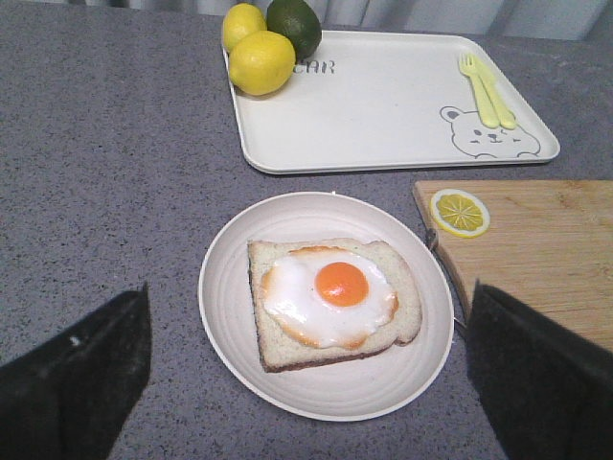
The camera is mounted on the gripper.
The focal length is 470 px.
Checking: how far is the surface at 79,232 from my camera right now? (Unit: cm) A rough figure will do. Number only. 39
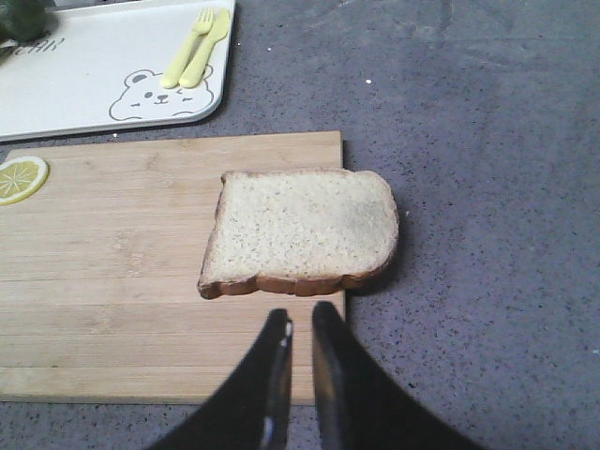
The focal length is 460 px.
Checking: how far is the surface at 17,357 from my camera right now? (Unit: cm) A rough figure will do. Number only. 32
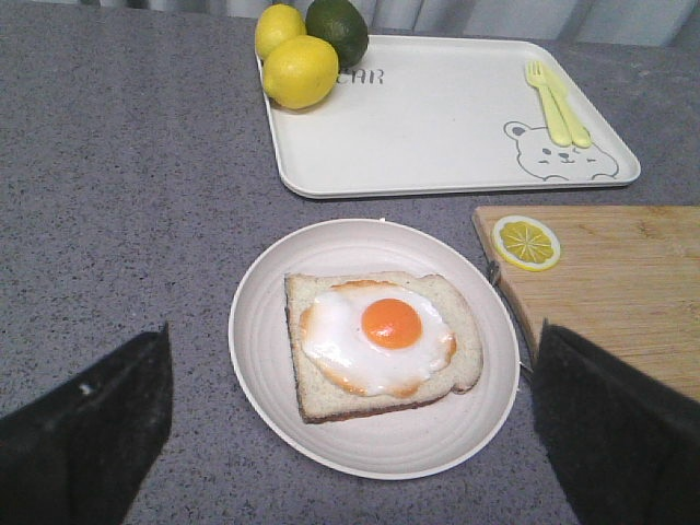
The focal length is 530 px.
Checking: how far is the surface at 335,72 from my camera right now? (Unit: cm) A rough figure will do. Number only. 54
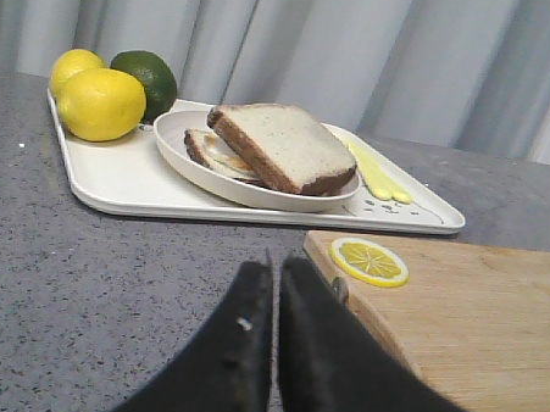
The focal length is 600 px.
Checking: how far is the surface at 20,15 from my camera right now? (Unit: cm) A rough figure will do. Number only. 64
